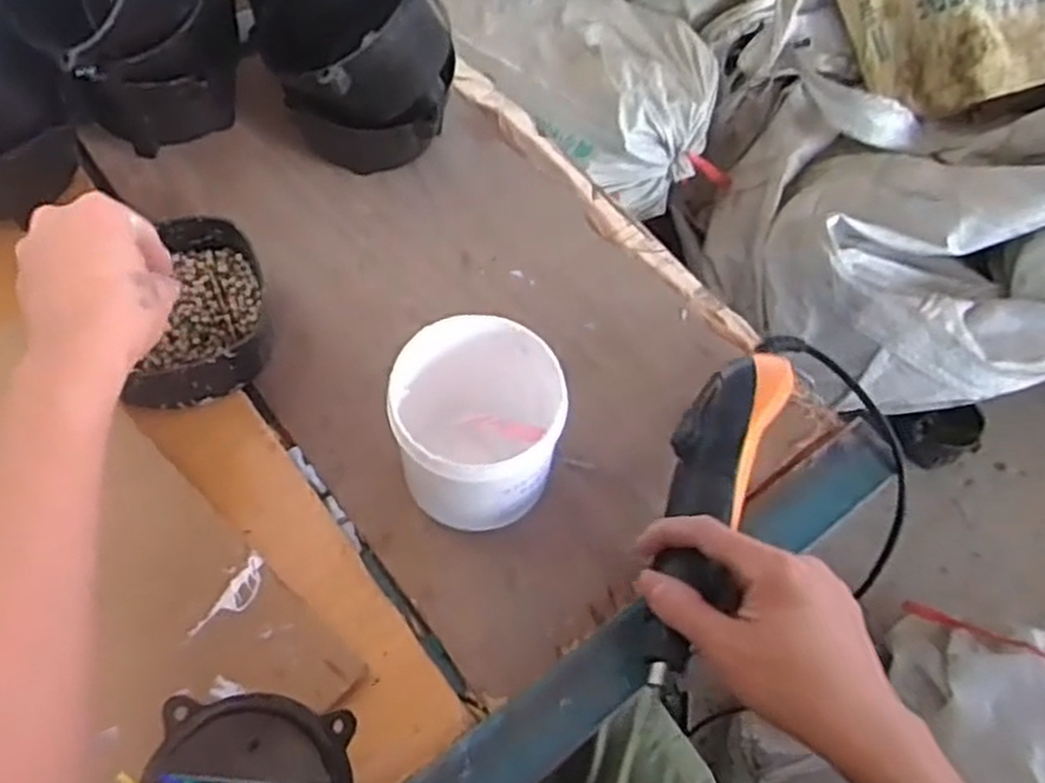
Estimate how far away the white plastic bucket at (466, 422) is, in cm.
48.9
